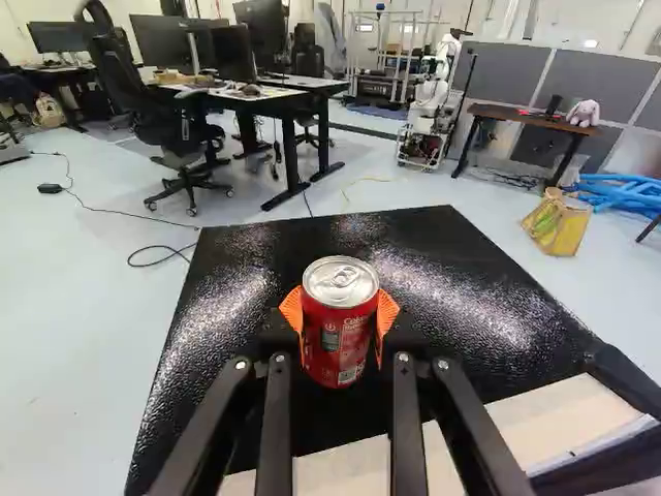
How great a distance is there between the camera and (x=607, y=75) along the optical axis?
2035 mm

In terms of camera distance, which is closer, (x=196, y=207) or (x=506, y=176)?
(x=196, y=207)

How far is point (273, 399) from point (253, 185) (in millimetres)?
2455

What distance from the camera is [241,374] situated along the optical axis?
11.7cm

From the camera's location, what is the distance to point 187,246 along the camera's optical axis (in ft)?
5.161

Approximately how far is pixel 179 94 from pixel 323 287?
1.888 metres

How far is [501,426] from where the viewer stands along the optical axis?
20.4 cm

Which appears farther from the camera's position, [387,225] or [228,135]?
[228,135]

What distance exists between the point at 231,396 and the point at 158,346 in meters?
1.245

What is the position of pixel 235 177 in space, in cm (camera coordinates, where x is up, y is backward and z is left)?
(80.7, -242.9, 102.5)

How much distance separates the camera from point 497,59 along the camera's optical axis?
93.59 inches

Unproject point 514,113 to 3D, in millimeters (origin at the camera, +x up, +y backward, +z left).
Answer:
(1403, -2328, -1685)

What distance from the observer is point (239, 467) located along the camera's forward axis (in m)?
0.178

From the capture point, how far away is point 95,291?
1.256m

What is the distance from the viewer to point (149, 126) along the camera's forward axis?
153.3 centimetres

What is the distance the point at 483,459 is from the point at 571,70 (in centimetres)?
342.9

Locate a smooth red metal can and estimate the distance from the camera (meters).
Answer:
[340, 345], 0.136 meters

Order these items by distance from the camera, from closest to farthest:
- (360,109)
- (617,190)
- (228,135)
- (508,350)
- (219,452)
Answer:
(219,452) < (508,350) < (617,190) < (228,135) < (360,109)
